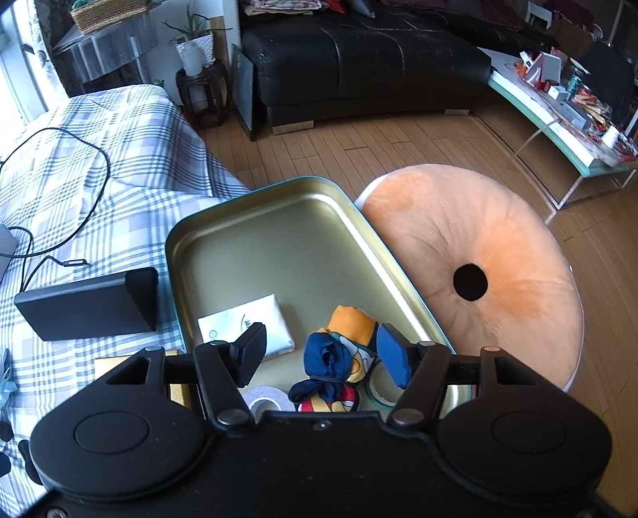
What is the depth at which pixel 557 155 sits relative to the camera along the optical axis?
43.39 inches

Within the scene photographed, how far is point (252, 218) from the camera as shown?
34.1cm

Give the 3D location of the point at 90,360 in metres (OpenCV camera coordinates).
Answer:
(-0.235, 0.102, 0.223)

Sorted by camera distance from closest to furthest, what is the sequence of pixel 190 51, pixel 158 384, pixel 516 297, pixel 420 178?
pixel 158 384
pixel 516 297
pixel 420 178
pixel 190 51

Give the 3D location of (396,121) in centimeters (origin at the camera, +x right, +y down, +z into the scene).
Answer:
(31.4, -58.0, 112.8)

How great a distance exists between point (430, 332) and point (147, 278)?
270 millimetres

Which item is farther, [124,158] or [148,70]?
[148,70]

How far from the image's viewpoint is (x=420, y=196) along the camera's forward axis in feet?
1.18

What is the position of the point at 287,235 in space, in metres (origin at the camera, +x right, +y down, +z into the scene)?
(-0.038, -0.027, 0.333)

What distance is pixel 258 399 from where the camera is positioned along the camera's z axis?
22.0cm

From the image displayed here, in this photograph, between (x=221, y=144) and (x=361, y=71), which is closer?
(x=361, y=71)

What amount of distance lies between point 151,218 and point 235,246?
122 millimetres

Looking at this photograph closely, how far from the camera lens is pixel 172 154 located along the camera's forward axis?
0.42 meters

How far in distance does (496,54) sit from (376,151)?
113.2 centimetres

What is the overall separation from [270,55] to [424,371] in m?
0.96

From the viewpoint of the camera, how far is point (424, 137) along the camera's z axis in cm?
108.4

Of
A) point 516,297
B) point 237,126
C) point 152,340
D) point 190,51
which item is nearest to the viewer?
point 152,340

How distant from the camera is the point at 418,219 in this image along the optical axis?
1.137 feet

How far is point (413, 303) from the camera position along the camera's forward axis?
0.898ft

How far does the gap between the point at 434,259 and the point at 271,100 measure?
2.698 feet

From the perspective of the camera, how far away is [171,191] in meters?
0.33

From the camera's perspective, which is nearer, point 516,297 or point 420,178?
point 516,297

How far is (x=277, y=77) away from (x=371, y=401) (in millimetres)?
916
